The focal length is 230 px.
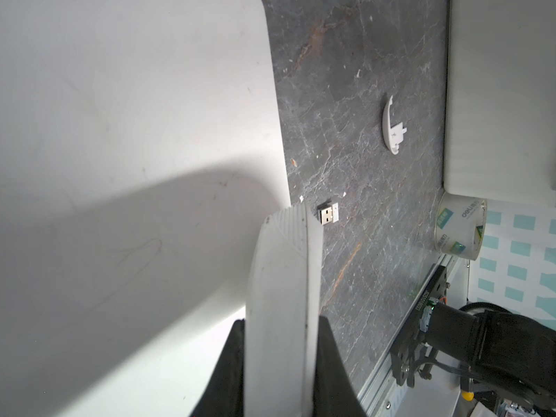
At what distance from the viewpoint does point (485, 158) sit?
12.76 inches

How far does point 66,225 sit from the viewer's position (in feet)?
0.26

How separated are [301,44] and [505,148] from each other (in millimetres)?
323

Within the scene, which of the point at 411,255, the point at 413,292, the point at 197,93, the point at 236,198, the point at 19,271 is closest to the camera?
the point at 19,271

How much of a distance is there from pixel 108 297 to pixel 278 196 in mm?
91

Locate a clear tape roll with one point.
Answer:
(461,231)

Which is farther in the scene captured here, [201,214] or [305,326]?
[201,214]

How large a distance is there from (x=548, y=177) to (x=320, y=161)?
12.24 inches

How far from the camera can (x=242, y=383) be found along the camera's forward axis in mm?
65

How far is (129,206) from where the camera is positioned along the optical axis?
0.09 metres

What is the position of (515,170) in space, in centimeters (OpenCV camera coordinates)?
(30.9, -4.7, 30.4)

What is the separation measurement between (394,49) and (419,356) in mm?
396

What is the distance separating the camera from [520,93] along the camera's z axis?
28.0cm

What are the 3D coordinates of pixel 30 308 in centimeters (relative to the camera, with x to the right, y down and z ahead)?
(-8.1, 3.1, 7.6)

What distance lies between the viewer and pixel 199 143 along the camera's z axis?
0.10 metres

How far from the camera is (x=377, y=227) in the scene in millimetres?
248

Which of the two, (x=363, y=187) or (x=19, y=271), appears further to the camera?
(x=363, y=187)

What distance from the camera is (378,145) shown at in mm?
230

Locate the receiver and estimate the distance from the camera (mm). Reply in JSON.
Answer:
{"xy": [329, 213], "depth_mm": 188}
